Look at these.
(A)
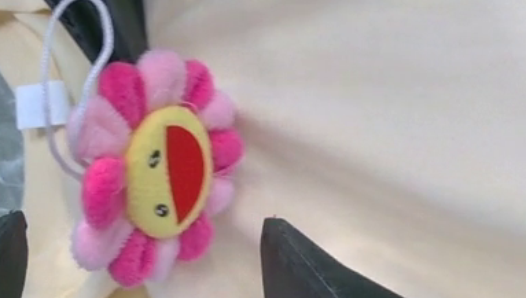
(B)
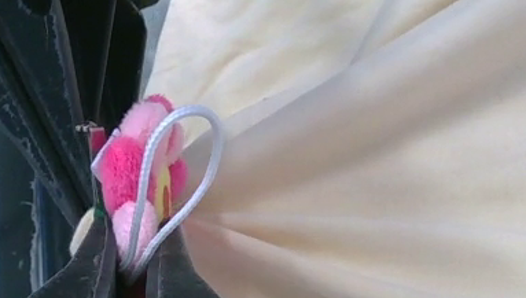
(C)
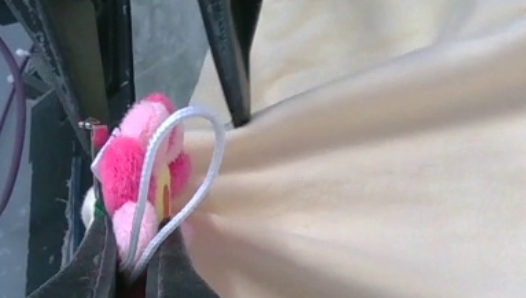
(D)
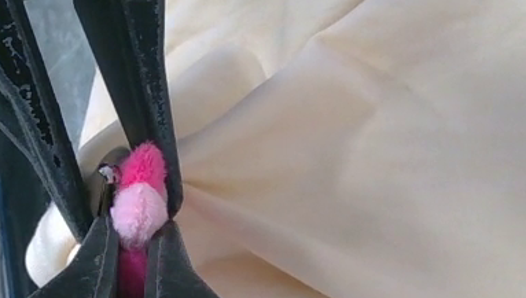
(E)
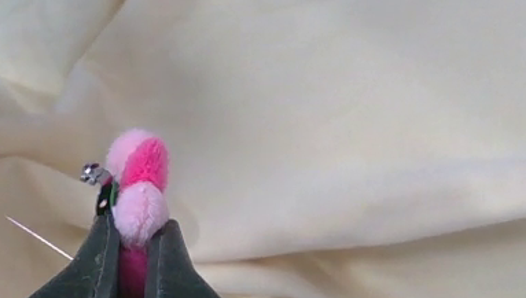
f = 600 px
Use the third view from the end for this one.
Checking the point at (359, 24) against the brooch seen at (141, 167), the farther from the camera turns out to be the point at (359, 24).
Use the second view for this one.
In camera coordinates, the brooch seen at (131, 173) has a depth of 13 centimeters.
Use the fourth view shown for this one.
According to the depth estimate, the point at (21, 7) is 12 centimeters from the camera.
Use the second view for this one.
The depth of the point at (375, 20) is 30 centimeters.
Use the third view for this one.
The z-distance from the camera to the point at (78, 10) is 21 centimeters.
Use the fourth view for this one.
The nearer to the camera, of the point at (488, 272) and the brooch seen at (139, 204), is the brooch seen at (139, 204).
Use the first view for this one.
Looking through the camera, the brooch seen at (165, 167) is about 17 centimeters away.
